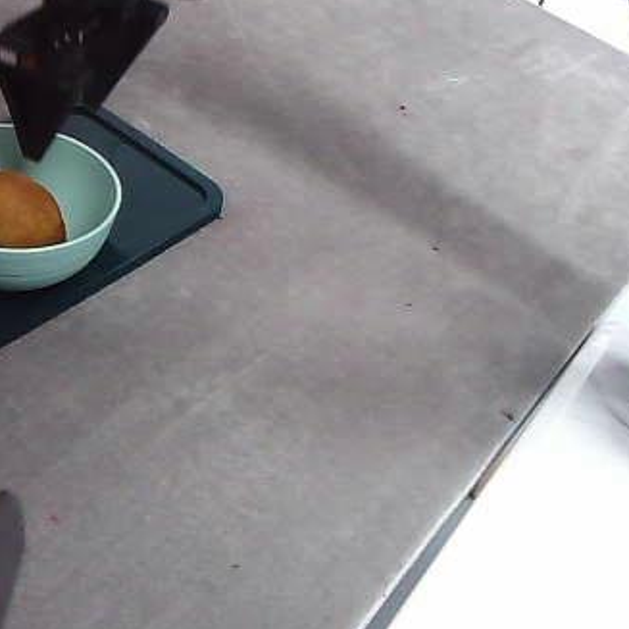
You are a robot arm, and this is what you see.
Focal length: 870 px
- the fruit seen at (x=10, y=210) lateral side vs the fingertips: left
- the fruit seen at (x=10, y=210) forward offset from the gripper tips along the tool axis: 15.4 in
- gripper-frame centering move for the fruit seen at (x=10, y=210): left 7.8 in and down 2.3 in
